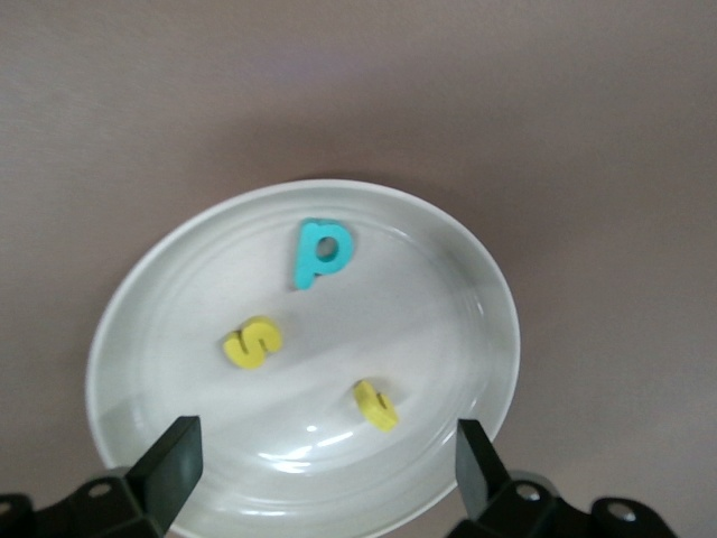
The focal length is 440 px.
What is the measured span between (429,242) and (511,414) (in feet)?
0.437

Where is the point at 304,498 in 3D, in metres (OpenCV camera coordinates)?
(-0.032, 0.127, 0.240)

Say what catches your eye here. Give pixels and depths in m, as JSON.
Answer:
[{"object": "beige plate", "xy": [169, 304], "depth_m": 0.190}]

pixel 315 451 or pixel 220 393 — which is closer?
pixel 220 393

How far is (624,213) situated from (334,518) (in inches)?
9.29

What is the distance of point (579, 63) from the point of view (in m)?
0.208

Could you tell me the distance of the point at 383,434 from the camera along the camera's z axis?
0.243 meters

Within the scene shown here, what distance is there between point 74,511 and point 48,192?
13.0 cm

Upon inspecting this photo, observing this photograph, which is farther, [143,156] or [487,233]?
[487,233]

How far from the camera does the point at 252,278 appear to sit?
19.8 centimetres

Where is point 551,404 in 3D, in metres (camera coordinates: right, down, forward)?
(0.120, 0.084, 0.272)

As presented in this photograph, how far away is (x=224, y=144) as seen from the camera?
183 millimetres

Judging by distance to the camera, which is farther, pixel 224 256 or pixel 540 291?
pixel 540 291

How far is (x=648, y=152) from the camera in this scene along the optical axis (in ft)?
0.761

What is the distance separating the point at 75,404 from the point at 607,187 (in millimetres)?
290

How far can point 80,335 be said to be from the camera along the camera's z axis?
19.3 cm

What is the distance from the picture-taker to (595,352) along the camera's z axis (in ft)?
0.875

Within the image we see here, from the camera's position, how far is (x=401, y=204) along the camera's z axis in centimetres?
18.7
